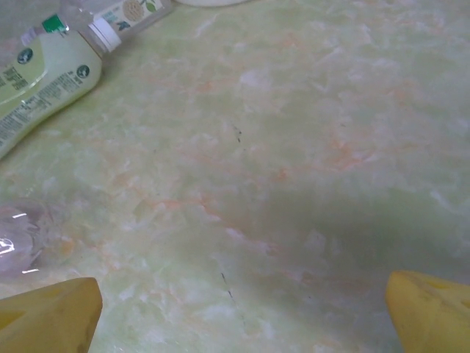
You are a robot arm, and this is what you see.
If a curtain were drawn across the photo starting from the right edge, would the white cap at <101, 29> be hidden before the centre is?
A: no
B: yes

A

To slide the white cap at <101, 29> away from the centre of the photo, which side of it should you push on, right or left?
A: left
B: right

B

